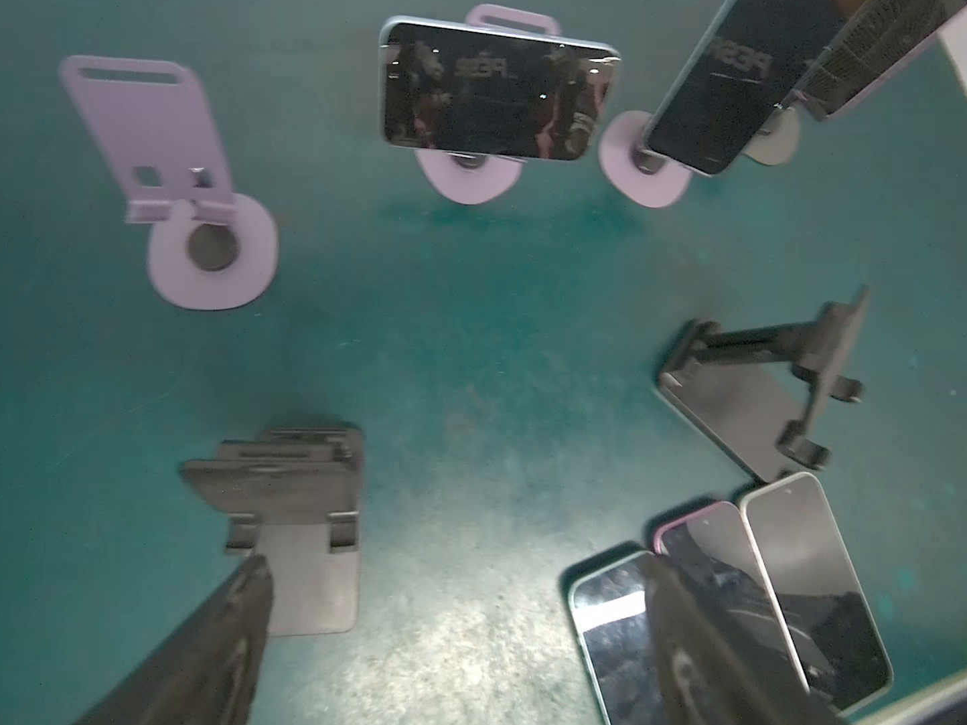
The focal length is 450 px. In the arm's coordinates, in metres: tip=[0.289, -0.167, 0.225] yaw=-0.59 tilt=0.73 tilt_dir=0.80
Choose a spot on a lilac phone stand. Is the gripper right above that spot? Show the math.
Lilac phone stand: at (139, 100)
Spot straight below the gripper: (399, 493)
Error right in the image ≈ -0.135 m
Error up in the image ≈ 0.180 m
Image right, in the arm's axes = (cos(yaw), sin(yaw)) = (cos(-0.59), sin(-0.59)) = (0.831, -0.556)
Image up, in the arm's axes = (-sin(yaw), cos(yaw)) = (0.556, 0.831)
Move = error right * image right + error up * image up = -0.135 * (0.831, -0.556) + 0.180 * (0.556, 0.831) = (-0.012, 0.225) m
Goal = tip + move = (0.289, -0.167) + (-0.012, 0.225) = (0.277, 0.058) m
Length of the move = sqrt((-0.012)^2 + 0.225^2) = 0.225 m
Lined up (within 0.02 m)? 0.225 >= 0.02, so no
